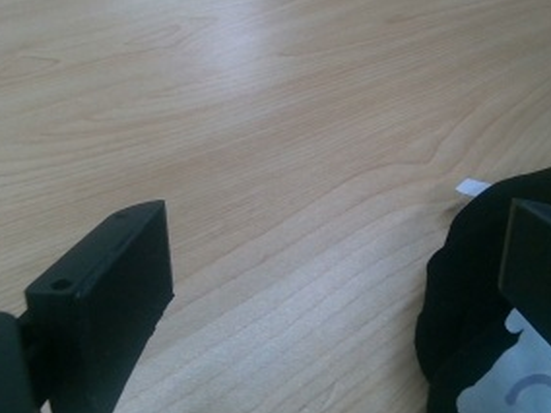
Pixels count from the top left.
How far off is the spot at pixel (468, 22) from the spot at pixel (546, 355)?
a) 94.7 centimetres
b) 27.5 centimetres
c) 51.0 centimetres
b

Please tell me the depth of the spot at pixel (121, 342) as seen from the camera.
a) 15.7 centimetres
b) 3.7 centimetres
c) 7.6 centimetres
c

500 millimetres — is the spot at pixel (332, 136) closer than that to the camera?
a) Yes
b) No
a

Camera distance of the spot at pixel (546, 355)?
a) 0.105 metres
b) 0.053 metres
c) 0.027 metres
a

